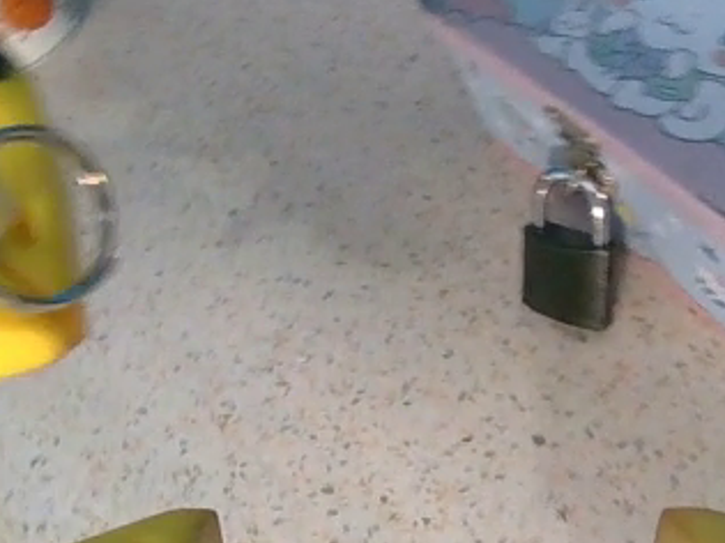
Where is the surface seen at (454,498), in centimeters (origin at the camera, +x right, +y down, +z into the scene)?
(2.8, 6.9, 27.6)

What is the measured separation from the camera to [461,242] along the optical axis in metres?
0.330

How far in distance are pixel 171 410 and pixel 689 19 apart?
0.742 ft

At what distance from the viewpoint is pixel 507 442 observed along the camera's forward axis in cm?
27.8

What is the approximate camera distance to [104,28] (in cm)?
53.6

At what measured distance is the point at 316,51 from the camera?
0.435 m

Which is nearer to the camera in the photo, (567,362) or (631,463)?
(631,463)

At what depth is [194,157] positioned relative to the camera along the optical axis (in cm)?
42.7

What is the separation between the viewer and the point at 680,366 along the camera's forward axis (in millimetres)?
268

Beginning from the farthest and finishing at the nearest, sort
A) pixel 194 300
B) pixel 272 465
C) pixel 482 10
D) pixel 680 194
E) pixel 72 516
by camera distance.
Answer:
pixel 194 300 → pixel 72 516 → pixel 272 465 → pixel 482 10 → pixel 680 194

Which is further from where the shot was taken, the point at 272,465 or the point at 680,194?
the point at 272,465

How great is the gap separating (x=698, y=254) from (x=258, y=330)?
171 mm

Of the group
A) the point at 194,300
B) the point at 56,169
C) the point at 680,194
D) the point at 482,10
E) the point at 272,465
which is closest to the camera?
the point at 56,169

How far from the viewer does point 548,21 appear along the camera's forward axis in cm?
26.6

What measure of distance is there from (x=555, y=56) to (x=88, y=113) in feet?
1.012

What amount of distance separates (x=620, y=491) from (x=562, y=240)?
0.076 meters

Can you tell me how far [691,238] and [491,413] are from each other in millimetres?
88

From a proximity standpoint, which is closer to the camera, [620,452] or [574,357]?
[620,452]

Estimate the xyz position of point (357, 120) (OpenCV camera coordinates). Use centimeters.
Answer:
(-0.1, -6.6, 39.3)

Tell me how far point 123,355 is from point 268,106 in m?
0.134

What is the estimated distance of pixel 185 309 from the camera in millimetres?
371

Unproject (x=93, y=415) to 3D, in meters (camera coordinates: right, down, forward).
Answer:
(-0.103, 0.055, 0.359)

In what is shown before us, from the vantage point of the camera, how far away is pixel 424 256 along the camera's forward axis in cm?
33.4
